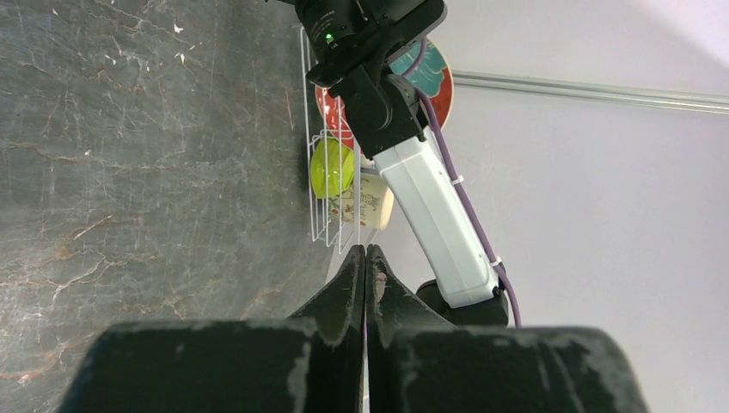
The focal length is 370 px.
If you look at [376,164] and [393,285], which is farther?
[376,164]

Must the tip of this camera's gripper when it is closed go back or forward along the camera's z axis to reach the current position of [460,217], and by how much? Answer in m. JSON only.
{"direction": "forward", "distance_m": 0.209}

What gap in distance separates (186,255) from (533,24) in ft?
2.638

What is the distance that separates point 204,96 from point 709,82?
40.07 inches

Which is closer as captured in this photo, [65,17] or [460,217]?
[65,17]

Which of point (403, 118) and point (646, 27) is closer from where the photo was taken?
point (403, 118)

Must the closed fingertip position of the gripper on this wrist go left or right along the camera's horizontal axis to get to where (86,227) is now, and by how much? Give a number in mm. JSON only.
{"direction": "left", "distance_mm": 223}

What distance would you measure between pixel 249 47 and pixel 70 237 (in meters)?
0.283

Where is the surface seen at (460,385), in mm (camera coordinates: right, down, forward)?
(7, 14, 30)

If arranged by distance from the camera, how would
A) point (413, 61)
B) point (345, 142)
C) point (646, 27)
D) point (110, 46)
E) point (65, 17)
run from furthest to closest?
point (646, 27) → point (345, 142) → point (413, 61) → point (110, 46) → point (65, 17)

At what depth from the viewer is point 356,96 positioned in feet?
1.042

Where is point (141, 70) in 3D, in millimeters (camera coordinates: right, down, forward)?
(-194, -117, 312)

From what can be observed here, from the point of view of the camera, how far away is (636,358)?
0.750 m

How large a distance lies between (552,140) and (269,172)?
68.6 centimetres

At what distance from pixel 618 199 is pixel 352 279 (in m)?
0.914

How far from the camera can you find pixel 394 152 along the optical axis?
340 millimetres

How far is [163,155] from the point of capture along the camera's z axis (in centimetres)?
35.1

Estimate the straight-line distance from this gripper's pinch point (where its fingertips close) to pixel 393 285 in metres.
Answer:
0.051

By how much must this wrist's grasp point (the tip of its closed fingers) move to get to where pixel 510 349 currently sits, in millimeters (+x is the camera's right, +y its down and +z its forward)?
(14, -7, -118)

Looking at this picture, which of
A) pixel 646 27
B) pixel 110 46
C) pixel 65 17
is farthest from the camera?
pixel 646 27

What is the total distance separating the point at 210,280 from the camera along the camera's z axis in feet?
1.489

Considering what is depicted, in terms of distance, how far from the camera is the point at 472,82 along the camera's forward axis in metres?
0.946

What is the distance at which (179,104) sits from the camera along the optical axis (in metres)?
0.357

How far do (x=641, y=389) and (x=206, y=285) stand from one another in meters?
0.841

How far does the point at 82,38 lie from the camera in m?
0.263

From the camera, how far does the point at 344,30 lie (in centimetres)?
31.9

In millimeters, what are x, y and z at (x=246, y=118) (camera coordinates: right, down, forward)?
(-156, -112, 464)
